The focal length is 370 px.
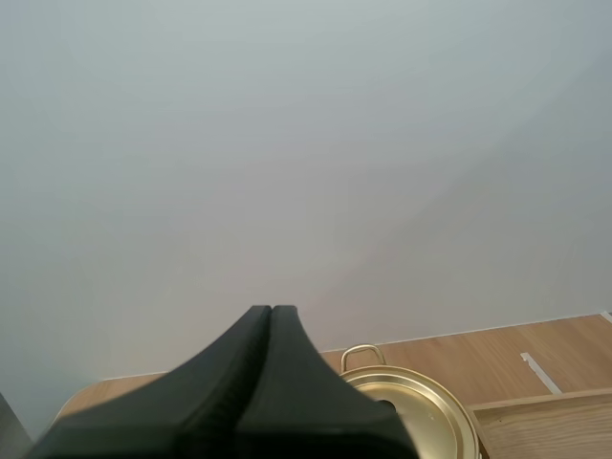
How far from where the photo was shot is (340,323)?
56.0cm

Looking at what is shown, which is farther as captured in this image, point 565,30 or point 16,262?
point 16,262

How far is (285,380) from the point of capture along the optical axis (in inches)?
2.72

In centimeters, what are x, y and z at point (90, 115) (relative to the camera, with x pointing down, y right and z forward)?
(-12.8, -25.1, 41.6)

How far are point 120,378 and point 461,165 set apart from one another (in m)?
0.589

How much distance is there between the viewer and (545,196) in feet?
1.636

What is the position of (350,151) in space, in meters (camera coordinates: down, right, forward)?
(-0.094, 0.046, 0.455)

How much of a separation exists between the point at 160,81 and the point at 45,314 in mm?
368

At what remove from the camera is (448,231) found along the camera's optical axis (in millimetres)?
509

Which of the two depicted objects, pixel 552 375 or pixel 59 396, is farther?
pixel 59 396

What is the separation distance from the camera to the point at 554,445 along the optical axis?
0.395m

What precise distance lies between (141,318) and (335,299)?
281 millimetres

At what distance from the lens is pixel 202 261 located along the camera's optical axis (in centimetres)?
50.2

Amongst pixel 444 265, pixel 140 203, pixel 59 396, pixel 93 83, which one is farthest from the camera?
pixel 59 396

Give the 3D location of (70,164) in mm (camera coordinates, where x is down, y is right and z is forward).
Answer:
(-75, -287, 436)

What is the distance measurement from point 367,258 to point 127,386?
0.408 metres

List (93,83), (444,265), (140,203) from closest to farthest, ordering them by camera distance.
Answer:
(93,83) < (140,203) < (444,265)

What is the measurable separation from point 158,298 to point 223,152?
0.232 meters

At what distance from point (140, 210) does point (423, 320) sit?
1.416 feet

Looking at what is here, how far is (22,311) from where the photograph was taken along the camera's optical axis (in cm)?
51.3

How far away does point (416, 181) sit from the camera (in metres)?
0.476

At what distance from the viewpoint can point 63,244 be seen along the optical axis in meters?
0.477

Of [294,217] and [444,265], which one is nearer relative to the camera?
[294,217]
